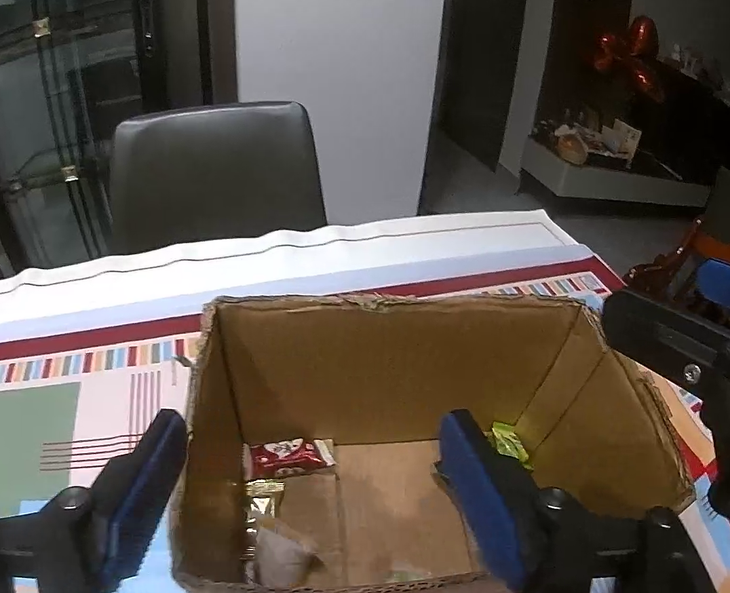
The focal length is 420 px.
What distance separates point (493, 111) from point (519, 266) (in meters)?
2.518

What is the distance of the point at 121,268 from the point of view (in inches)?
17.93

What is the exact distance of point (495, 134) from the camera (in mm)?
2649

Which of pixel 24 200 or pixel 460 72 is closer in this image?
pixel 24 200

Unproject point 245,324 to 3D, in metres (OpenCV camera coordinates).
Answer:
(-0.065, 0.015, 0.220)

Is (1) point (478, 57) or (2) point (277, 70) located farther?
(1) point (478, 57)

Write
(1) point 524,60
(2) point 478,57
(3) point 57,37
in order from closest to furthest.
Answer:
1. (3) point 57,37
2. (1) point 524,60
3. (2) point 478,57

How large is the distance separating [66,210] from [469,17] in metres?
2.976

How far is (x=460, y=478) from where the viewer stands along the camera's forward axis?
0.100 m

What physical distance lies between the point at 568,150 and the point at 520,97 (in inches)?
22.71

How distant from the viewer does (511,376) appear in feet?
0.920

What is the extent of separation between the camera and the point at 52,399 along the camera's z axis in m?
0.302

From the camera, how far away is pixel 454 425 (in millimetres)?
108

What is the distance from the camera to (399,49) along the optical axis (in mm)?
1074

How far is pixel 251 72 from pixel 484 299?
104.7cm

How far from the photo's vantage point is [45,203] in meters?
1.116

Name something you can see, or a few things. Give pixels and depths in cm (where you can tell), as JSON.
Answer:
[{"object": "open cardboard box", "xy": [576, 381], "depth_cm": 25.3}, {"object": "white packet", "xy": [281, 558]}, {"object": "lime green packet", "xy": [511, 446]}, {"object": "red packet", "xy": [284, 454], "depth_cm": 27.3}, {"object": "gold wrapper", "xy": [262, 490], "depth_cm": 25.9}]

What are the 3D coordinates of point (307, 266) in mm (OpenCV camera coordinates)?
(-68, -35, 492)
